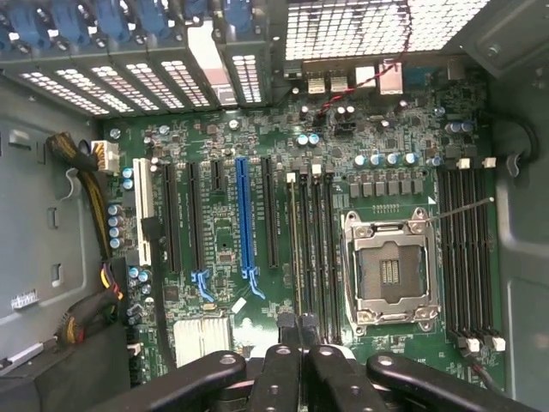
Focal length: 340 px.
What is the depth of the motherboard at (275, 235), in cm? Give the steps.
True size ≈ 31.7 cm
Edge pixels: (111, 243), (495, 225)
Size in the image = √((495 − 111)² + (243 − 225)²) = 384 px
Distance from the camera = focal length × true size ÷ size in the image = 340 × 31.7 ÷ 384 = 28.1 cm
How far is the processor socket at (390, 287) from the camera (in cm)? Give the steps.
True size ≈ 8.3 cm
Edge pixels: (386, 222), (393, 323)
Size in the image = √((393 − 386)² + (323 − 222)²) = 101 px
Distance from the camera = focal length × true size ÷ size in the image = 340 × 8.3 ÷ 101 = 27.9 cm
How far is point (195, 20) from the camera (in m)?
0.17
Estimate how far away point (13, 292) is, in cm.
18.8
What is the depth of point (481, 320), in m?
0.28
